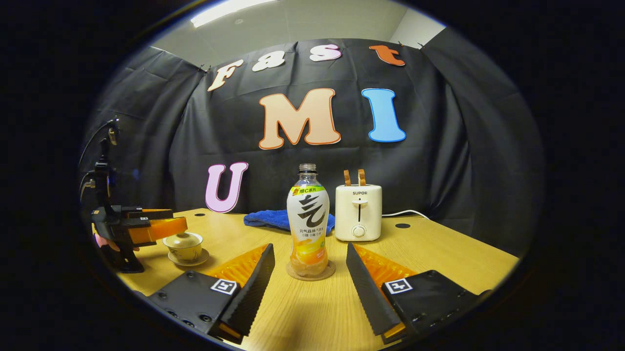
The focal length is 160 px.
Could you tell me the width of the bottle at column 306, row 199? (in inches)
2.3 in.
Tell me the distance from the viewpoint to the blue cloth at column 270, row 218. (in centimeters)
49.3 cm.
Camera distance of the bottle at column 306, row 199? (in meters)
0.213 m.
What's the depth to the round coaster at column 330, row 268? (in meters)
0.256 m.
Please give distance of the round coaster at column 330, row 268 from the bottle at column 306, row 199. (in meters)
0.176 m.
